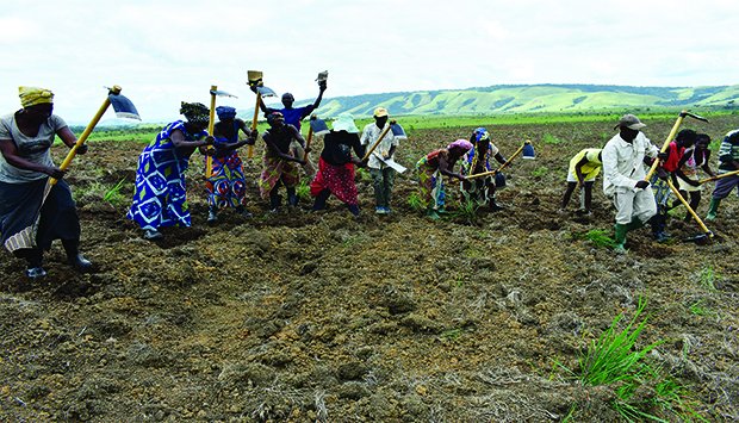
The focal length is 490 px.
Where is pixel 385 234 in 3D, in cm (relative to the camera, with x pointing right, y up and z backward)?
(20, -29, -617)

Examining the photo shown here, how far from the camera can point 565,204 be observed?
7527mm

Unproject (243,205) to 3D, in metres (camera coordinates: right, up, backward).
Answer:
(-1.69, 0.08, -6.58)

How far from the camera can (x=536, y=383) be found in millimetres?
3064

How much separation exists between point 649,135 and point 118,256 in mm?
22554

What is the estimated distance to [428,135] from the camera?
21844mm

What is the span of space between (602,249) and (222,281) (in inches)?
166

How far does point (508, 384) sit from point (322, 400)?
1166 millimetres

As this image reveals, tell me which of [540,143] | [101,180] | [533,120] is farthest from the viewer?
[533,120]

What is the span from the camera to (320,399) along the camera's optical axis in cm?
285

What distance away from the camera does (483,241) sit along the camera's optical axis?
5910mm

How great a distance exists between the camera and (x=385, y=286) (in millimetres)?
4492

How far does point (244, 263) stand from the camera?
16.7 feet

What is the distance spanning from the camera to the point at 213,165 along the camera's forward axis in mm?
6336

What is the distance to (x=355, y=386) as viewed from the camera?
299 cm

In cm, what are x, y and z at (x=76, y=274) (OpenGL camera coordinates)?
(-266, -57, -445)

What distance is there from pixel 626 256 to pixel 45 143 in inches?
231

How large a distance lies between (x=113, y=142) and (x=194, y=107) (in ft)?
43.5

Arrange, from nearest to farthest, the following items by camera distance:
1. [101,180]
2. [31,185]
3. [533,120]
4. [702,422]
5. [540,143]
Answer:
[702,422] < [31,185] < [101,180] < [540,143] < [533,120]

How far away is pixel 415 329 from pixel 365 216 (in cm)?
317

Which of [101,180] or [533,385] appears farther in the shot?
[101,180]

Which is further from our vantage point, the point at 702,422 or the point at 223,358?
the point at 223,358
